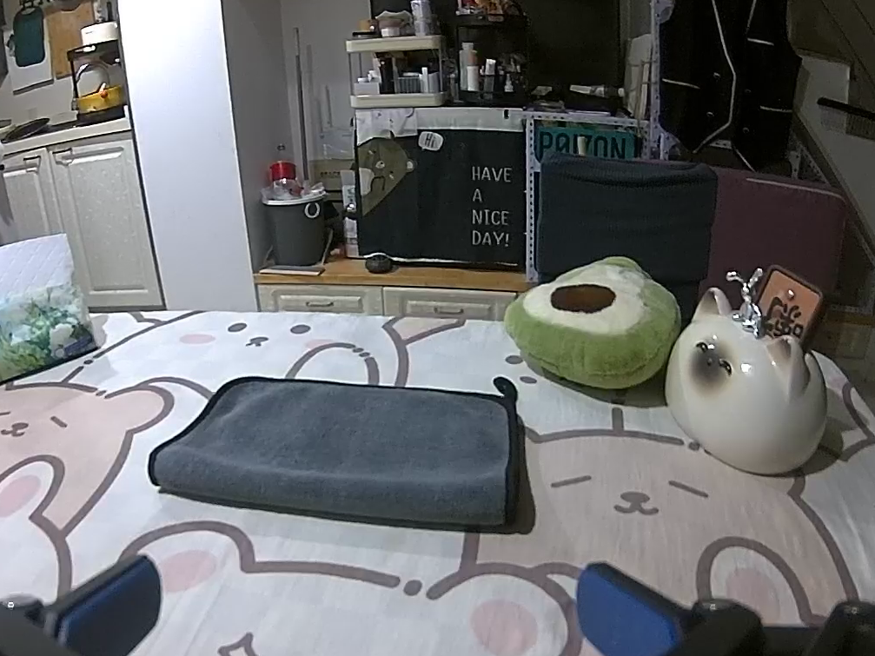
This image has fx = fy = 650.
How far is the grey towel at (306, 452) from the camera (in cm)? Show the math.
Actual size ≈ 29.9 cm
Endpoints: (154, 451), (517, 454)
Size in the image = √((517 - 154)² + (454 - 451)²) = 363 px
Distance = focal length × actual size / size in the image = 650 × 29.9 / 363 = 53.5 cm
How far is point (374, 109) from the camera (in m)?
2.08
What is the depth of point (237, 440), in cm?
56.2
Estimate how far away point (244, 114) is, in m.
2.16
